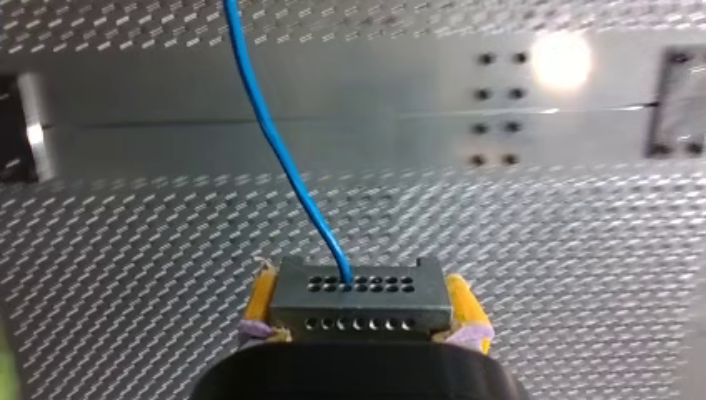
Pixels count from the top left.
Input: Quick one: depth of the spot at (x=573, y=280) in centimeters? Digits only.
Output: 51.7
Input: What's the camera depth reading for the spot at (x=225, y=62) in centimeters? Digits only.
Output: 45.0
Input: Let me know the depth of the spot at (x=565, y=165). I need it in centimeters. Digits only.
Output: 47.7
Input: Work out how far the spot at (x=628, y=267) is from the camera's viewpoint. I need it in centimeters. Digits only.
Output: 51.2
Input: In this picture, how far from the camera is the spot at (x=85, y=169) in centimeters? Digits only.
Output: 48.3
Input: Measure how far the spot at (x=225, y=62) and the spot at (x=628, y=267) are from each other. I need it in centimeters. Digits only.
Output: 44.1
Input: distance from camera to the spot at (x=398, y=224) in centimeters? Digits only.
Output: 49.9
